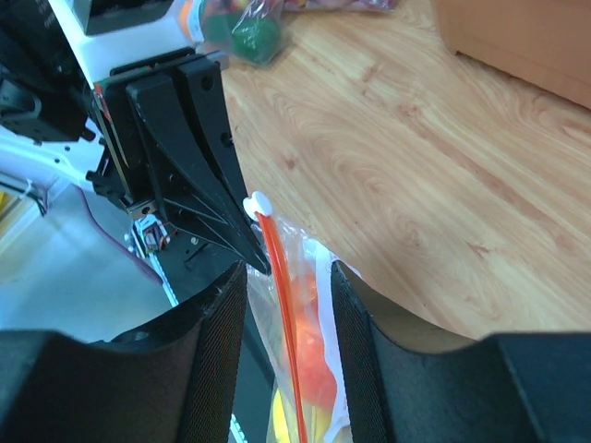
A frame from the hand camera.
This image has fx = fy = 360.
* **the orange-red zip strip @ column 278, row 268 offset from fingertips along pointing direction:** 2.4 cm
